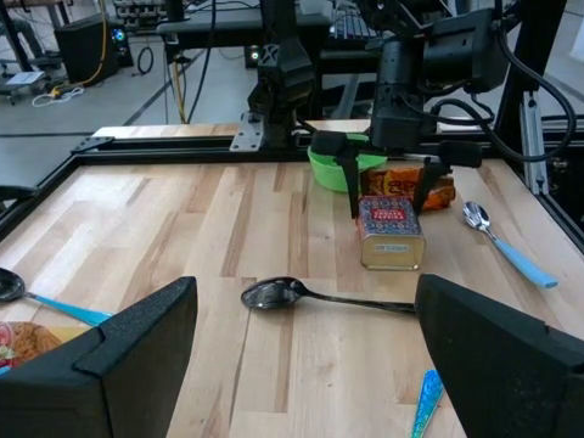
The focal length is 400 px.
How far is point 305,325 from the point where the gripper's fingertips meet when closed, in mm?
284

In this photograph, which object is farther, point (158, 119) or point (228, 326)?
point (158, 119)

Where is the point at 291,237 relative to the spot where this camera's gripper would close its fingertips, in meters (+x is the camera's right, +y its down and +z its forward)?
(-0.006, 0.004, 0.387)

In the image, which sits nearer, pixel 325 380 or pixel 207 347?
pixel 325 380

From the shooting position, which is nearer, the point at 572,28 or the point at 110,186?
the point at 110,186

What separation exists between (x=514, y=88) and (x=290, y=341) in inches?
19.68

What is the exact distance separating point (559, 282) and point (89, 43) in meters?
5.141

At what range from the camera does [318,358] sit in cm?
35.0

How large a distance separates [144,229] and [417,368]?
376 millimetres

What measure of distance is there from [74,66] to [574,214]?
495.1cm

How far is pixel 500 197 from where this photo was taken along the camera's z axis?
0.552 m

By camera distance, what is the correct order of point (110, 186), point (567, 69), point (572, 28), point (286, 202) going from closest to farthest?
point (286, 202) → point (110, 186) → point (567, 69) → point (572, 28)

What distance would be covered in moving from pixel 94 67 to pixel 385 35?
492.9cm

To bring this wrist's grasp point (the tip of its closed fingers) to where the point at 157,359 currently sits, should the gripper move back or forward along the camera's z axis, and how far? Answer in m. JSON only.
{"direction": "back", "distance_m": 0.032}

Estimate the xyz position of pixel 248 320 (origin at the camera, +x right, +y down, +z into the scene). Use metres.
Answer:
(-0.043, 0.101, 0.388)

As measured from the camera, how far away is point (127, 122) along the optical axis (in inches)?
132.93

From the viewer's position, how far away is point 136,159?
68.6 cm

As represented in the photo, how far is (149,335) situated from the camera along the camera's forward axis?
7.3 centimetres

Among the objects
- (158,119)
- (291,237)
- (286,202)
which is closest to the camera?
(291,237)

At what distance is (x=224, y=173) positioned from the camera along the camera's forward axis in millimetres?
643

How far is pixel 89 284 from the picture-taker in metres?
0.438

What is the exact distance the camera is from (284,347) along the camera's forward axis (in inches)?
14.19

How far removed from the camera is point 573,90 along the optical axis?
134.10 inches

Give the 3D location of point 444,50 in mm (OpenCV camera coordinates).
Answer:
(150, -167, 397)

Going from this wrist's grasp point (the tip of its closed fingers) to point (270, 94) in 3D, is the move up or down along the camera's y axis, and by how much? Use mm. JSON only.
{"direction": "up", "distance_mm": 212}

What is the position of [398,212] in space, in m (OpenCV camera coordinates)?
(0.119, -0.008, 0.452)

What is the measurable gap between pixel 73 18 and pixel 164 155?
17.963ft
